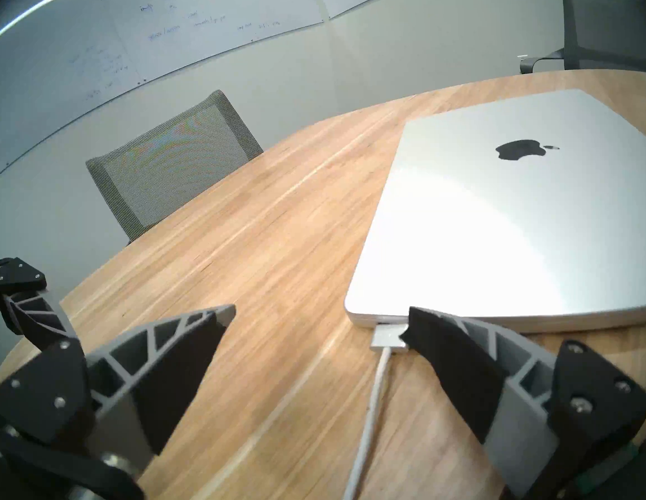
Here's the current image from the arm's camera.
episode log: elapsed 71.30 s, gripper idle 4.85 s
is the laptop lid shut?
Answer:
Yes, the laptop lid is shut.
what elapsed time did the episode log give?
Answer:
71.30 s
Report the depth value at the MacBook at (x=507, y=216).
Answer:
Its depth is about 5.7 in.
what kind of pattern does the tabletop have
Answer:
It has a light brown wood grain with paler streaks running through it.
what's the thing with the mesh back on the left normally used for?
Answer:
Sitting on
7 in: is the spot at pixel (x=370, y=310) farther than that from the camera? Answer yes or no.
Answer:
No.
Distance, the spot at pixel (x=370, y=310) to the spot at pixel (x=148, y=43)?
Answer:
approx 77.2 in
